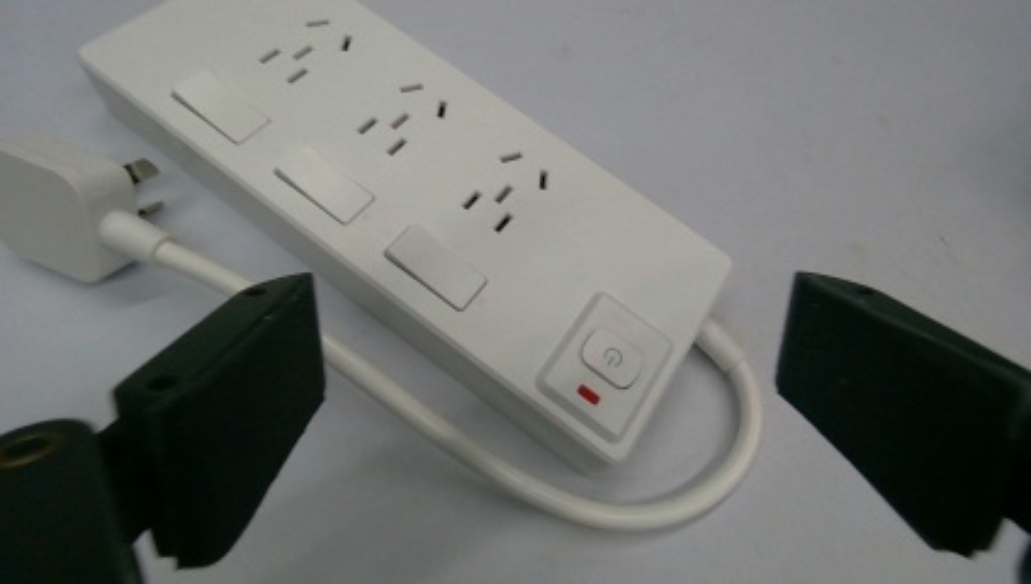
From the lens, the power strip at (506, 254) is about 7 inches away.
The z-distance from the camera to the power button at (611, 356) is 6 inches.
